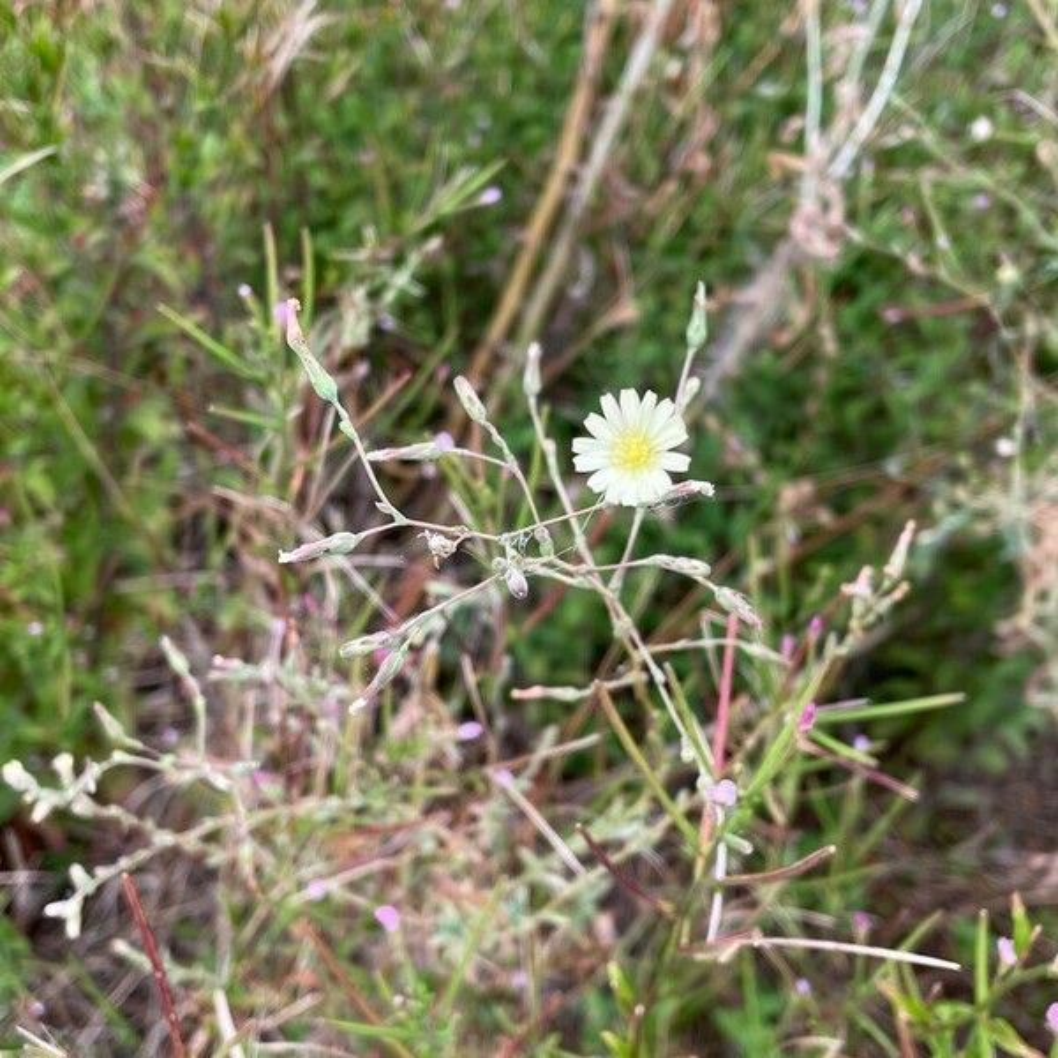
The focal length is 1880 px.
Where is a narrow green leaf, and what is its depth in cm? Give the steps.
Position in the image: (889, 709)
Edges: (817, 718), (965, 699)
Size in the image = sqrt((965 - 817)**2 + (718 - 699)**2) = 149 px
True size ~ 2.3 cm
Distance from the camera = focal length * true size / size in the image = 1880 * 2.3 / 149 = 29.0 cm
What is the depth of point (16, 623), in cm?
34.7
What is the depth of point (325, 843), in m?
0.334
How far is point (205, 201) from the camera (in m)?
0.370
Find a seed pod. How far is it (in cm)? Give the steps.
Position in the image: (323, 547)
Edges: (279, 559), (362, 536)
Size in the image = sqrt((362 - 279)**2 + (559 - 536)**2) = 86 px
True size ~ 1.1 cm
Distance from the camera = focal length * true size / size in the image = 1880 * 1.1 / 86 = 24.0 cm
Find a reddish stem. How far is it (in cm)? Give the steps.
Position in the image: (156, 965)
Edges: (126, 875), (184, 1057)
Size in the image = sqrt((184 - 126)**2 + (1057 - 875)**2) = 191 px
True size ~ 2.6 cm
Distance from the camera = focal length * true size / size in the image = 1880 * 2.6 / 191 = 25.6 cm
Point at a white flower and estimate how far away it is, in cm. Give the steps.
Position in the image: (632, 448)
Edges: (603, 496), (665, 399)
Size in the image = sqrt((665 - 603)**2 + (496 - 399)**2) = 115 px
True size ~ 1.5 cm
Distance from the camera = focal length * true size / size in the image = 1880 * 1.5 / 115 = 24.5 cm
